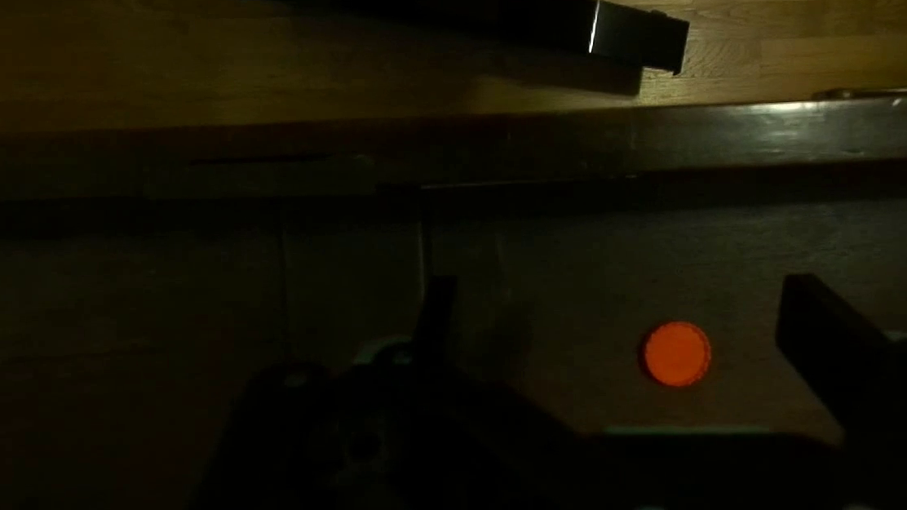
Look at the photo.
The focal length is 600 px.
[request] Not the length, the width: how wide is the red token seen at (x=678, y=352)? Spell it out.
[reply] Thirty-six millimetres.
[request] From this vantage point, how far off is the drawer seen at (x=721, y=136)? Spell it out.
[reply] One hundred ninety-nine millimetres.
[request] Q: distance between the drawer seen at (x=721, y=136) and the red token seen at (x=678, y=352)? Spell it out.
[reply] One hundred thirty-six millimetres.
